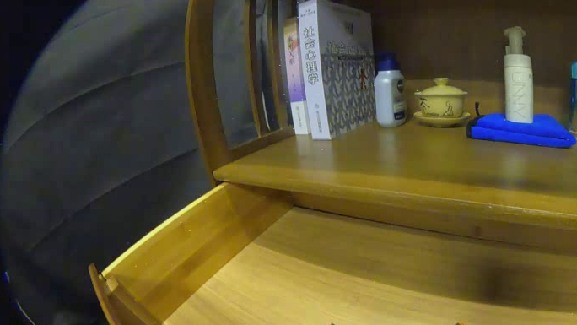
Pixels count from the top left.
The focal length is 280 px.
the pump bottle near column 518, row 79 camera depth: 27.5 cm
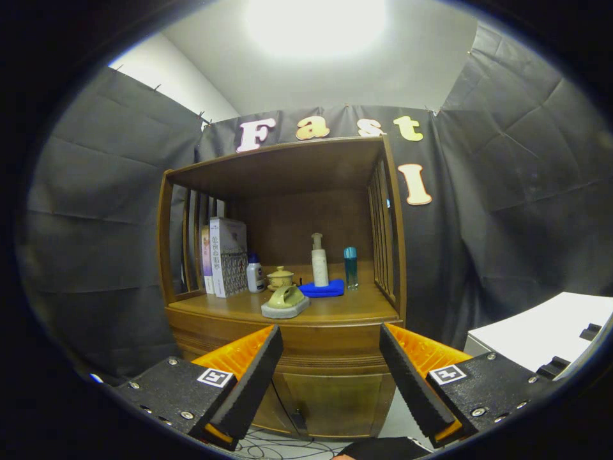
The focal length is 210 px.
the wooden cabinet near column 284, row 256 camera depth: 70.8 cm
